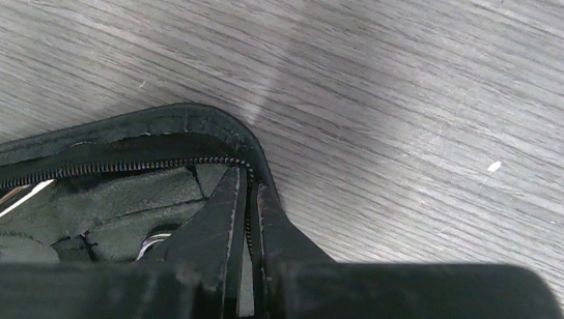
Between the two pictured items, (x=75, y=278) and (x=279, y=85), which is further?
(x=279, y=85)

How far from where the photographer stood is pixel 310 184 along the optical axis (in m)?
0.15

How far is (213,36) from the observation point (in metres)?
0.14

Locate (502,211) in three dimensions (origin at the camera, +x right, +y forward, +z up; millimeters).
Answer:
(68, 143, -16)

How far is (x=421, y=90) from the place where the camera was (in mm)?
131

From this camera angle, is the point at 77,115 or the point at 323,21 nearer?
the point at 323,21

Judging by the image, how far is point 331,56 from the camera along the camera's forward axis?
131mm

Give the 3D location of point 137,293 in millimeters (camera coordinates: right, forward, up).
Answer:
(-11, 33, -10)

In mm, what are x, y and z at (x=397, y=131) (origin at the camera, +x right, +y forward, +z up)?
(35, 138, 9)

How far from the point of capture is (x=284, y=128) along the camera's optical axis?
14.4 centimetres

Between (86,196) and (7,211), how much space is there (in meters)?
0.04

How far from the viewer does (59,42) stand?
5.69 inches

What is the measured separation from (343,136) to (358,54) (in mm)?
26

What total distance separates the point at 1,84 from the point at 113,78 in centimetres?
4.6

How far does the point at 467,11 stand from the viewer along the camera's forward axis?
0.12 metres

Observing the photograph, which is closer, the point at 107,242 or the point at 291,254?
the point at 291,254

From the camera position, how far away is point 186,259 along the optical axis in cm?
8.3

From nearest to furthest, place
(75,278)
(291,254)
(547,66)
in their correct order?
(75,278)
(291,254)
(547,66)

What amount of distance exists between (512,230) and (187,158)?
0.11m

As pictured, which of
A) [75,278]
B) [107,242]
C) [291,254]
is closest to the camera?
[75,278]

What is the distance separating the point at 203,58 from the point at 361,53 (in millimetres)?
48

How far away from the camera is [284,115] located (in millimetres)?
142

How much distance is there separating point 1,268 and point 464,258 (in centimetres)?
14.7
